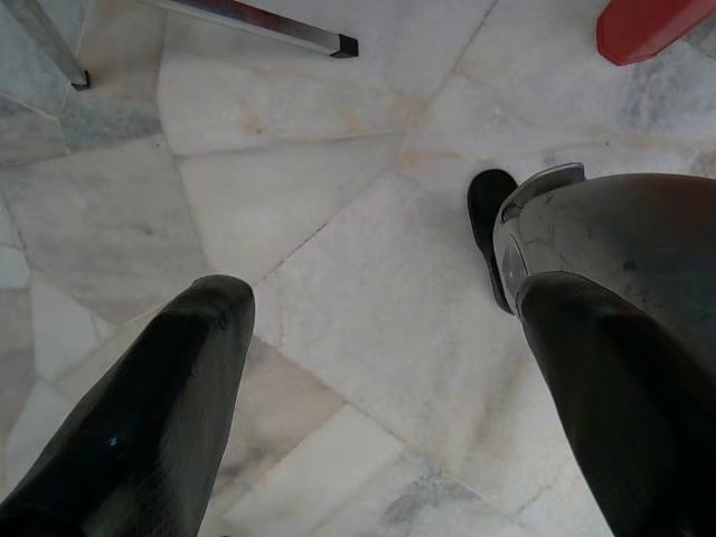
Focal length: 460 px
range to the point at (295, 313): 66.0 centimetres
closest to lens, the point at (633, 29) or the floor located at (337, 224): the point at (633, 29)
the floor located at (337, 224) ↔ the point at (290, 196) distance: 7.7 centimetres
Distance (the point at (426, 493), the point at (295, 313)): 33.0 centimetres
